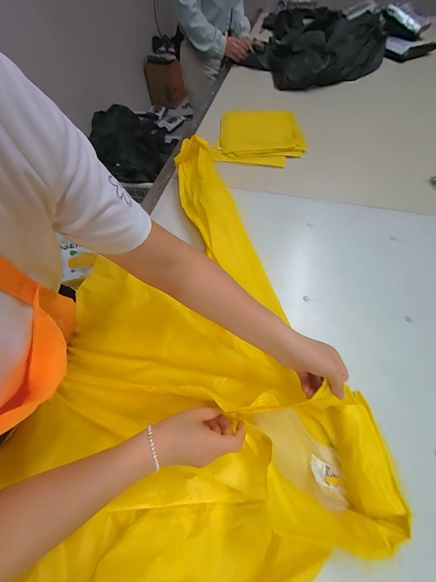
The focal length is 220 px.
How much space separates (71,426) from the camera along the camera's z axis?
36.8 centimetres

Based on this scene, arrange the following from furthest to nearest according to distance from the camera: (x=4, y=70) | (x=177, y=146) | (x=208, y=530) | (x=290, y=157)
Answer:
(x=177, y=146) > (x=290, y=157) > (x=208, y=530) > (x=4, y=70)

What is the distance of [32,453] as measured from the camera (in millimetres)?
337

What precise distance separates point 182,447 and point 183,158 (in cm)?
70.3

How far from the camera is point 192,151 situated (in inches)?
25.51

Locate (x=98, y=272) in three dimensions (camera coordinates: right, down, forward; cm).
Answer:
(-29.1, -4.5, 52.8)

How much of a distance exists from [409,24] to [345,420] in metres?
2.032

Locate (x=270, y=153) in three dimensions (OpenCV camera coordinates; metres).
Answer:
(0.187, -0.486, 0.768)

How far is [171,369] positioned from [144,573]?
0.237m

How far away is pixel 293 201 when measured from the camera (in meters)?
0.663

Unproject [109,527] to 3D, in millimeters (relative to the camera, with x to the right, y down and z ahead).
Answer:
(-166, 362, 331)

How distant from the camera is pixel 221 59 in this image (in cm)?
118.5

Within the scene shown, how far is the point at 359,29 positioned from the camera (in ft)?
3.764

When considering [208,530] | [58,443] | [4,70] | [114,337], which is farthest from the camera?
[114,337]

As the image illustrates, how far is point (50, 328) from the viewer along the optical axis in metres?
0.232

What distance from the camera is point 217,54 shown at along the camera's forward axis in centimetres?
118.1

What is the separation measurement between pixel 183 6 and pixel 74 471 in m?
1.752

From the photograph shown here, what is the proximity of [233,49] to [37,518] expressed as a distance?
5.915 feet

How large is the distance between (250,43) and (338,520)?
1.824 m

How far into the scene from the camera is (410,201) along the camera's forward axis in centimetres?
72.2

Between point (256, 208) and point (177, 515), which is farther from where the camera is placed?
point (256, 208)

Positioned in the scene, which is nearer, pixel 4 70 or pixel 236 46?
pixel 4 70

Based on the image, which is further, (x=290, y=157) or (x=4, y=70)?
(x=290, y=157)
